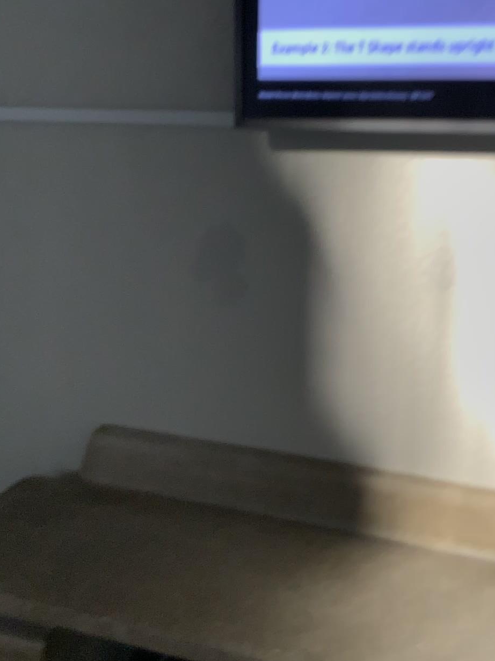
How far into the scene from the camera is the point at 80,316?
2258mm

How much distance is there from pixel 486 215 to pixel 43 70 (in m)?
1.11

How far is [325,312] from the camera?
79.0 inches

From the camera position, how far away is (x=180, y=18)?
194 centimetres

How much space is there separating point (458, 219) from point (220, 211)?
0.55 metres

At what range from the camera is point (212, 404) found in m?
2.19

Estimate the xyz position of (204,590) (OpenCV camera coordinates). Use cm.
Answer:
(-9, 54, 184)

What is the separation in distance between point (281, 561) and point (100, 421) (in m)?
0.66

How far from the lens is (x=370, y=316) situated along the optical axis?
197 cm

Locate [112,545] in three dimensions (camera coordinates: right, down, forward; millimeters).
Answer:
(-311, 495, 2014)

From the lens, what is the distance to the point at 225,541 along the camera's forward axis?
2035 mm

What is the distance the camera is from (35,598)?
1.83m

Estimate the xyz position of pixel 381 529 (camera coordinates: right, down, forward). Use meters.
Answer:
(0.31, 0.46, 2.04)

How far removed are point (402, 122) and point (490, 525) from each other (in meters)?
0.91

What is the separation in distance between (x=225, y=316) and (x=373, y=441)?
46 cm

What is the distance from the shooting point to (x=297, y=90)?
1804mm

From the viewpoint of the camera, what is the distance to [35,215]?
2223mm

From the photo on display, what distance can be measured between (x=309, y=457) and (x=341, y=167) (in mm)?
700
